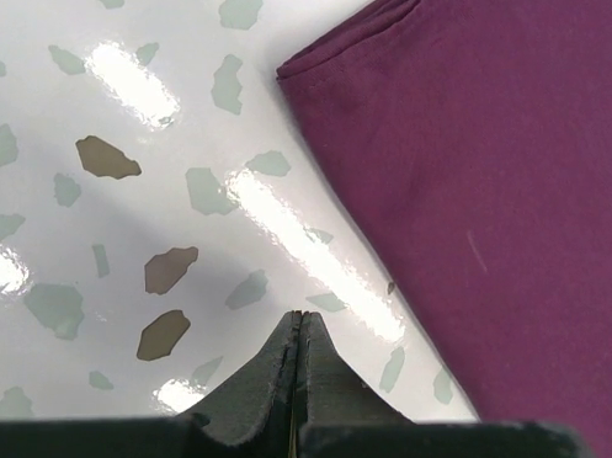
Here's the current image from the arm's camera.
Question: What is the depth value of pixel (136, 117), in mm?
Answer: About 155 millimetres.

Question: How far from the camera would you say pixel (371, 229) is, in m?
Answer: About 0.18 metres.

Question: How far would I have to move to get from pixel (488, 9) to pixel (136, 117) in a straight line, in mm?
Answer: About 140 millimetres.

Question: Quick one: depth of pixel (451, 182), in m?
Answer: About 0.19 metres.

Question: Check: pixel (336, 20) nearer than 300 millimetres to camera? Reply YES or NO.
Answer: YES.

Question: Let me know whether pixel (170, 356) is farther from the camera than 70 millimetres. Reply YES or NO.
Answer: YES.

